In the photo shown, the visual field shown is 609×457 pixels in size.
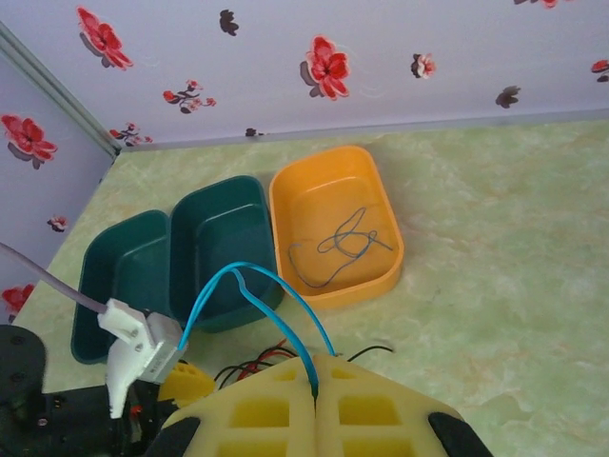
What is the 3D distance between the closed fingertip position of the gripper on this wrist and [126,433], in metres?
0.257

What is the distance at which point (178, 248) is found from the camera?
0.586 meters

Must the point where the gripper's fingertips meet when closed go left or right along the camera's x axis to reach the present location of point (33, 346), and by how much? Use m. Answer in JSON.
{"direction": "left", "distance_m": 0.179}

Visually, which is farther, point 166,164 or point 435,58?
point 166,164

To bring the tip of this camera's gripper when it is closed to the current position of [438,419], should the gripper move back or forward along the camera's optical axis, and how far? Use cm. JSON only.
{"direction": "back", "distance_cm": 3.2}

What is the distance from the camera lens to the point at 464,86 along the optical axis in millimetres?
590

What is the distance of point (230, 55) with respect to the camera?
644mm

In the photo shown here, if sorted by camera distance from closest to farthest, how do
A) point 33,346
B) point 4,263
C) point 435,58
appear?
1. point 33,346
2. point 435,58
3. point 4,263

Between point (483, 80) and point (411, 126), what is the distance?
134mm

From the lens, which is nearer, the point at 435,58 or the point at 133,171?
the point at 435,58

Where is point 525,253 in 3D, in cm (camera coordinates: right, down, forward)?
(27.7, 3.1, 46.5)

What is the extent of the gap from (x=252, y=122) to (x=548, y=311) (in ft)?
1.999

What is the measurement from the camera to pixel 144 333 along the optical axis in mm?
282

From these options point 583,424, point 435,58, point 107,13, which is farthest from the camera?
point 107,13

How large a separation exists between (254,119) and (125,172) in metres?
0.335

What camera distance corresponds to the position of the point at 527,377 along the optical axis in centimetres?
39.3

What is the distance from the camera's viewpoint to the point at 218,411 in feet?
0.216

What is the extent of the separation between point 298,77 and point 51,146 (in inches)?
22.93

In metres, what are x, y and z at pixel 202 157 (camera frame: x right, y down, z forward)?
(-0.222, -0.151, 0.783)

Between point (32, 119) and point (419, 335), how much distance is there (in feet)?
2.843

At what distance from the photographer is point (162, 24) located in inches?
24.56

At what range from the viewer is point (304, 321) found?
0.508m

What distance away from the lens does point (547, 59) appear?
525 millimetres

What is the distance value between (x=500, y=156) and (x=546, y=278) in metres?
0.204

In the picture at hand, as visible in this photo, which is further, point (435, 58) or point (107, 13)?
point (107, 13)

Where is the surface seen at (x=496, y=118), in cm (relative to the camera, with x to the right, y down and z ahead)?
(31.5, -18.4, 61.3)

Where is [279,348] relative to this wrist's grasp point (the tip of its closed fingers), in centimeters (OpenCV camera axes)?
(-3.9, 12.4, 40.3)
